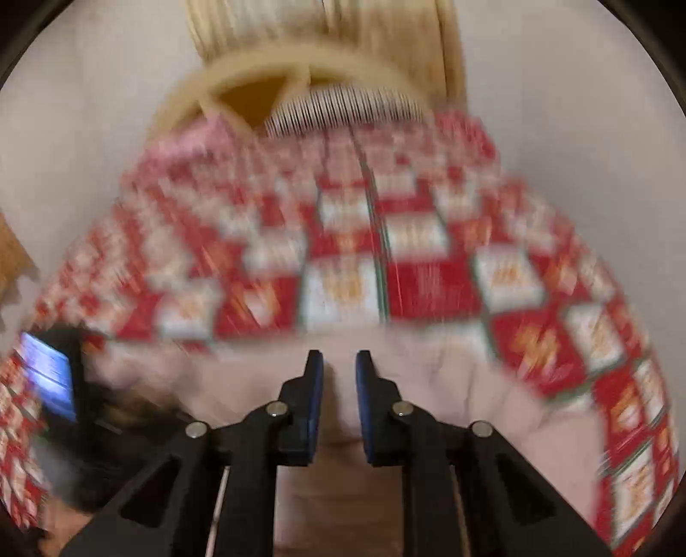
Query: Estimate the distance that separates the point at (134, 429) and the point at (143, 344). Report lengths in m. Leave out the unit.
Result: 0.146
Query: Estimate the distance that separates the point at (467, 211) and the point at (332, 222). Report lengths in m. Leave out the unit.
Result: 0.208
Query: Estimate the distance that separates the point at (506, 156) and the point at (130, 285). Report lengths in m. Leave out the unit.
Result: 1.872
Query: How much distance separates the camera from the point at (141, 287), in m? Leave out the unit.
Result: 0.330
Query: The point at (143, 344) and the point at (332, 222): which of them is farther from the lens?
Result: point at (332, 222)
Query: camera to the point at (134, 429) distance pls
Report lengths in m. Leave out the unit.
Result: 0.130
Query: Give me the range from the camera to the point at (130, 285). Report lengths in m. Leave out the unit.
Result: 0.342
